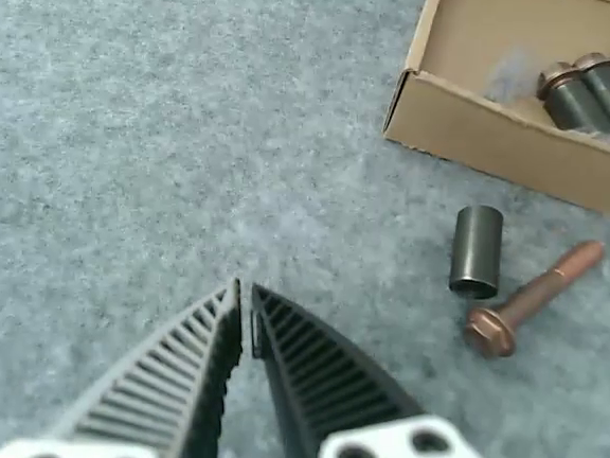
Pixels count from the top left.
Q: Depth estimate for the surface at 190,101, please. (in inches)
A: approximately 9.0 inches
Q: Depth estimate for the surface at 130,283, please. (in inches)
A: approximately 7.4 inches
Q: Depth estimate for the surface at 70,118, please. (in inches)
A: approximately 8.7 inches
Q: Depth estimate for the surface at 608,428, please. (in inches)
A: approximately 6.8 inches
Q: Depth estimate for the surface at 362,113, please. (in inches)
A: approximately 9.1 inches
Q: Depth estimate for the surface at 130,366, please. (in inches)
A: approximately 3.7 inches
